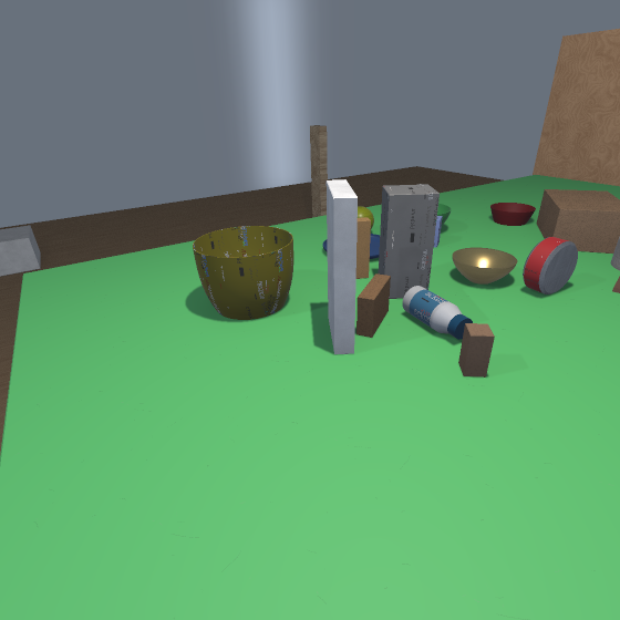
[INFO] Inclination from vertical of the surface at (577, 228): 0 degrees
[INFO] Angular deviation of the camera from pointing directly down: 62 degrees
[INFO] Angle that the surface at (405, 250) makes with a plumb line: 0 degrees
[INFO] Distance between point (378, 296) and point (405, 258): 11cm
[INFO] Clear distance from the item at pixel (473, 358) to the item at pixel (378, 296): 11cm
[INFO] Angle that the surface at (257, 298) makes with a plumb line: 12 degrees
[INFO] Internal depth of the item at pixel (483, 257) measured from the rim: 3cm
